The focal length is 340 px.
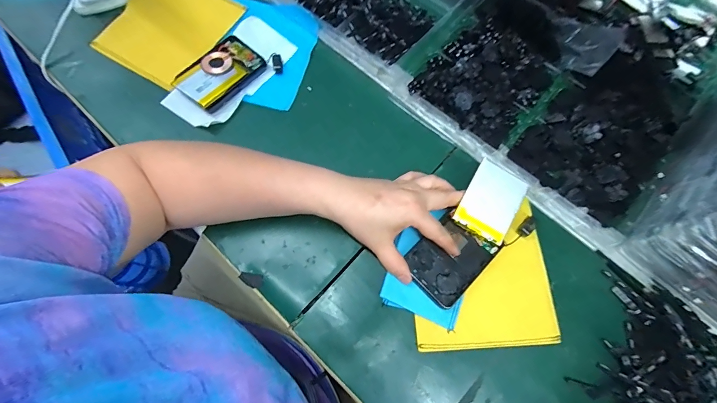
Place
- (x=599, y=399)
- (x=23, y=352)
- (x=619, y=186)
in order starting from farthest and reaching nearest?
(x=619, y=186)
(x=599, y=399)
(x=23, y=352)

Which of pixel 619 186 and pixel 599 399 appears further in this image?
pixel 619 186

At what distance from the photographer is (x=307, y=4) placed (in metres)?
0.490

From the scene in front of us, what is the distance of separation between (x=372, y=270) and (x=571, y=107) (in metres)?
0.325

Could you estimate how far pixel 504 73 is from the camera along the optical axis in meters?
0.436

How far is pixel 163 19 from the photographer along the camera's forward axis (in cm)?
50.6

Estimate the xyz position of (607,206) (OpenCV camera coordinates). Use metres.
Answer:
(0.296, 0.006, 0.404)

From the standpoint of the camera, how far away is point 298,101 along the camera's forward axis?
461 mm

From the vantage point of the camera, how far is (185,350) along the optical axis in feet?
0.868

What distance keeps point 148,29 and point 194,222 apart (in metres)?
0.341

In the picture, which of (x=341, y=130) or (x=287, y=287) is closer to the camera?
(x=287, y=287)

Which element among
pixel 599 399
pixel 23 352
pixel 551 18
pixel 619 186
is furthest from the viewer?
pixel 551 18

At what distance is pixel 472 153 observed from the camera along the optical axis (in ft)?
1.419

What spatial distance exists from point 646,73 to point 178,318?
59.9 cm

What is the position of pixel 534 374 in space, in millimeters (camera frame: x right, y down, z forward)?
(184, 181, 355)

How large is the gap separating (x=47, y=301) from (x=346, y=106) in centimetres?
35.7

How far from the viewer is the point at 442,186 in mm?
386

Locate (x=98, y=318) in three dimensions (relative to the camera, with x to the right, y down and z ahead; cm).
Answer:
(-17.5, 7.8, 22.8)

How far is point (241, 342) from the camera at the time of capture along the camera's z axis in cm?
31.8

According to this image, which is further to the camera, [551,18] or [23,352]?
[551,18]

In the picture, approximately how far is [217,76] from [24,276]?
1.058ft

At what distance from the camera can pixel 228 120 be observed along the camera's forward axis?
44.3 centimetres

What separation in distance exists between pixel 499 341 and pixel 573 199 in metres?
0.191
